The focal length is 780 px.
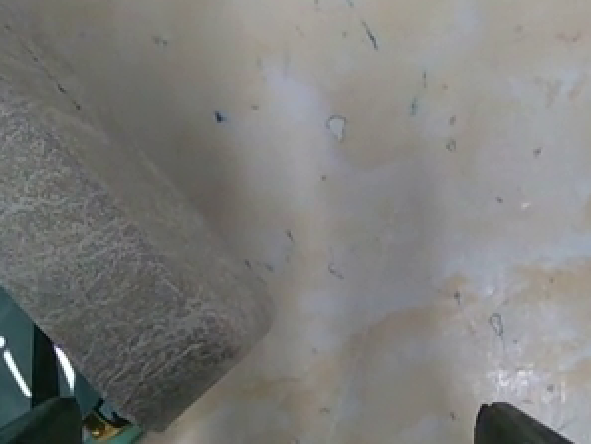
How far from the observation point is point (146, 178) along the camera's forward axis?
0.414 ft

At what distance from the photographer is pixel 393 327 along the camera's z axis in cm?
17.4

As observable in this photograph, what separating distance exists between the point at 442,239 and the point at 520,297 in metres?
0.022

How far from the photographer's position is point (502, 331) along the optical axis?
17.3 cm

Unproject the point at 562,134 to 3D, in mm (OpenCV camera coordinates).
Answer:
(59, -19, 176)

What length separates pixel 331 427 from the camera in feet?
0.565

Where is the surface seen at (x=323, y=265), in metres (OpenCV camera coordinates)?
(0.006, 0.010, 0.175)

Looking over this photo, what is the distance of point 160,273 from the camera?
0.303 feet

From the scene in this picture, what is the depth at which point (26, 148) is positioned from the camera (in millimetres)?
93

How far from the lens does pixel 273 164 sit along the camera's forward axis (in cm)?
17.7

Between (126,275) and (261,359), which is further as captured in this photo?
(261,359)

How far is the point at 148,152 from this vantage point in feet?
0.584

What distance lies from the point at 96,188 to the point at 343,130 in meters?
0.091

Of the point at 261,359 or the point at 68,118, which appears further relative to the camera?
the point at 261,359

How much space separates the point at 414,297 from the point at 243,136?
0.172 ft

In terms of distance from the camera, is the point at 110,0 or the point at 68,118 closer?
the point at 68,118

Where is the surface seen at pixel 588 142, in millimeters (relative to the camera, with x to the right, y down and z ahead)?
(65, -17, 176)

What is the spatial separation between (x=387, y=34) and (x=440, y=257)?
0.051 meters

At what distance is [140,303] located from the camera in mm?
92

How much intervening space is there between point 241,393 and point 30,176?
93mm
